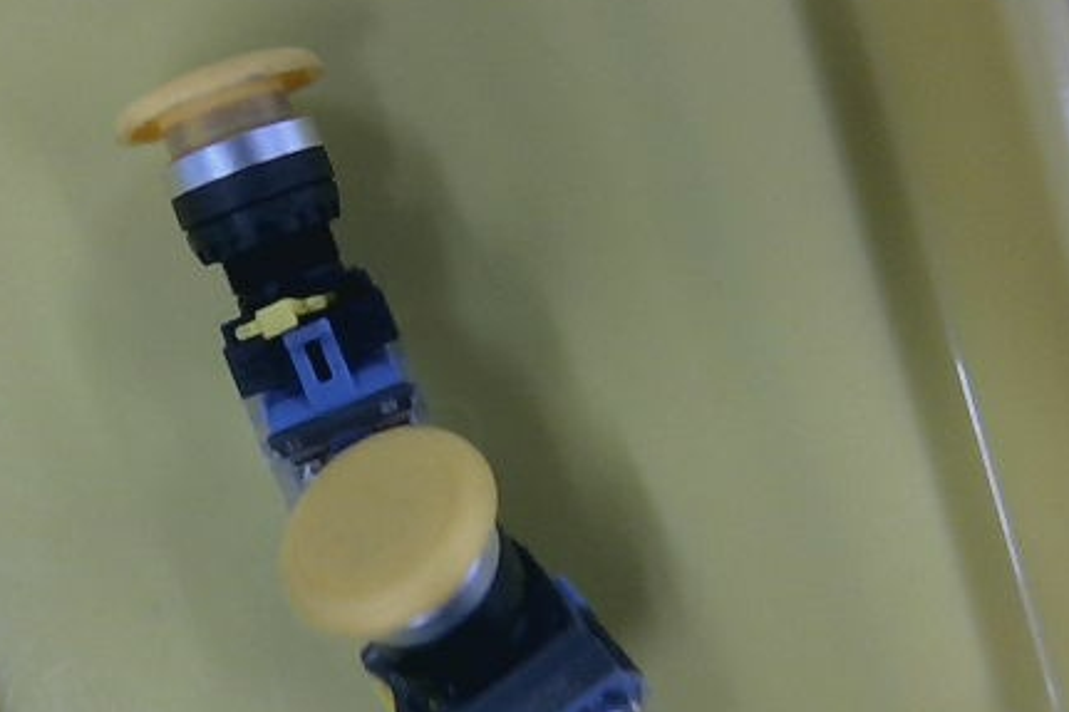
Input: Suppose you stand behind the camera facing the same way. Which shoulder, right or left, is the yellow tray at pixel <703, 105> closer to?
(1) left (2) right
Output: (2) right
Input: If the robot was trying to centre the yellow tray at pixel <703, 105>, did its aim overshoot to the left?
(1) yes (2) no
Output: (1) yes
